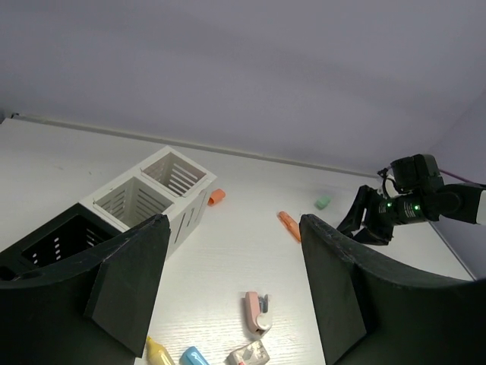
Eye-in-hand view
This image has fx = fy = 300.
Question: How distant is the black container at pixel (80,280) from the gripper fingertips? Give it in m. Digits only.
Answer: 0.085

Question: I need the approach-axis distance from the fingertips to the white container at pixel (164,188). Give it in m. Digits only.
Answer: 0.194

Question: In this picture, the yellow highlighter at pixel (159,353) is left of the gripper or right?
Answer: left

Question: Is the white container at pixel (164,188) leftwards compared to the claw?
Answer: yes

